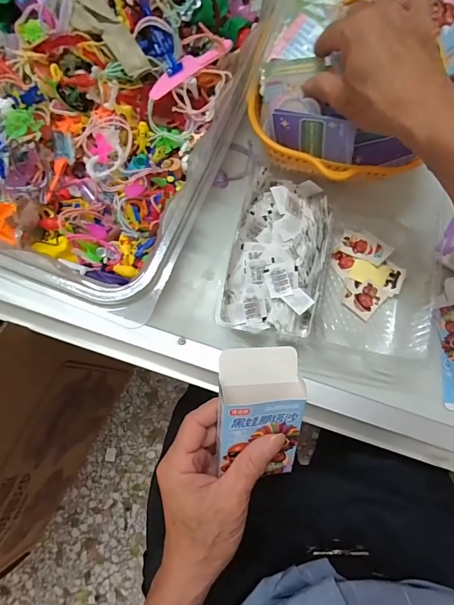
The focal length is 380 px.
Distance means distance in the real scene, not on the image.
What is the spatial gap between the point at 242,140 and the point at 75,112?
0.193m

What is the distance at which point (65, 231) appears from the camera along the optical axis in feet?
1.266

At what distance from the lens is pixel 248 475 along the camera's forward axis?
0.964ft

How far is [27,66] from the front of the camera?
389 millimetres

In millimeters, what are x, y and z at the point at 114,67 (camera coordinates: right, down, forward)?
(-111, -232, 373)

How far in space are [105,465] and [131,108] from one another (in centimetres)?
93.6

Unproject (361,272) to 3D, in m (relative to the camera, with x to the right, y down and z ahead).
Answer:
(0.152, -0.034, 0.428)

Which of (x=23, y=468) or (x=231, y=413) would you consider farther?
(x=23, y=468)

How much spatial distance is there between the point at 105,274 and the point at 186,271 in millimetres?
97

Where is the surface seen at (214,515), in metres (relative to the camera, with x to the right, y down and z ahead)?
(-0.010, 0.160, 0.284)

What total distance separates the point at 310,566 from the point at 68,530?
0.867 m

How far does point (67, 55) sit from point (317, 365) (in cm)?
41.5

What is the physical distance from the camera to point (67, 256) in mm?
386

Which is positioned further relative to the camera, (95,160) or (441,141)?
(95,160)

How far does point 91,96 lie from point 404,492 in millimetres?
579

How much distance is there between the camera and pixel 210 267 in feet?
1.436

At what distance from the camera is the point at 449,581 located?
41.3 cm

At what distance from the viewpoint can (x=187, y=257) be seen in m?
0.445

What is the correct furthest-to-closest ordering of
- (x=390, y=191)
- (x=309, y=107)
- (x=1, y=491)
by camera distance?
(x=1, y=491) → (x=390, y=191) → (x=309, y=107)

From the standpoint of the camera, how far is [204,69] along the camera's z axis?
387mm

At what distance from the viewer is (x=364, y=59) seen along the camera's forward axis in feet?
0.958

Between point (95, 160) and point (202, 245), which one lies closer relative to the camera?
point (95, 160)

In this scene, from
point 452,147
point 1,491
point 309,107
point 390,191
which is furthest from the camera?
point 1,491
